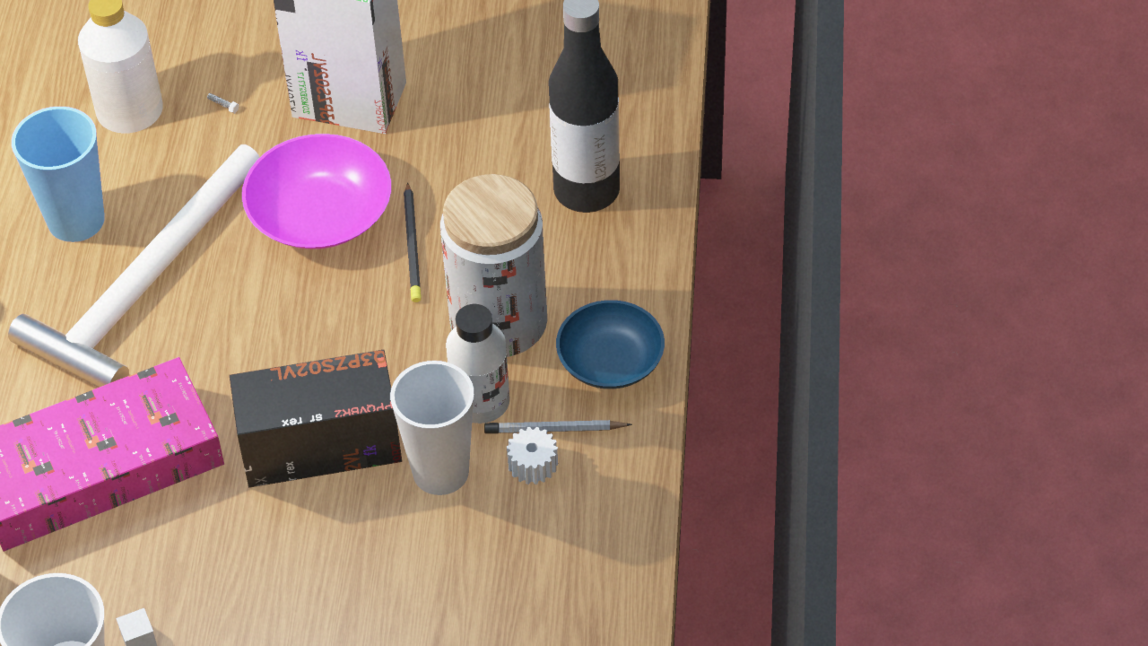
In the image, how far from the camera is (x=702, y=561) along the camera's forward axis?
2976mm

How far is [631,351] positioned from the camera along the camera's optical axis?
7.361 ft

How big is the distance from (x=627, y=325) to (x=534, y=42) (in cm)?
35.5

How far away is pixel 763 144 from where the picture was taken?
3.361 metres

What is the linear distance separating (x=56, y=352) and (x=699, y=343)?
3.623 ft

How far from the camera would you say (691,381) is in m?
3.131

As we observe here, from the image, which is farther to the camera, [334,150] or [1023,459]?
[1023,459]

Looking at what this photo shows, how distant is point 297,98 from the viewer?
240.0cm

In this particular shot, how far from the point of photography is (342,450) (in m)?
2.154

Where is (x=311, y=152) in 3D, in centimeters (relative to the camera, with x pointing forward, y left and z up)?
(237.1, 23.7, 15.4)

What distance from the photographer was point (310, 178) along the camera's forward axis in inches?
93.35

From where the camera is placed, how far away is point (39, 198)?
229.2 centimetres

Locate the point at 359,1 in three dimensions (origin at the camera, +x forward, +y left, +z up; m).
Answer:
(2.276, 0.186, 0.279)

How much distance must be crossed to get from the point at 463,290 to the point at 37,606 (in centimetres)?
43.1

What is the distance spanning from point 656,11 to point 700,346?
74.5cm

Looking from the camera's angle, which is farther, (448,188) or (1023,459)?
(1023,459)

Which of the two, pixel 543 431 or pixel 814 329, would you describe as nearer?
pixel 814 329
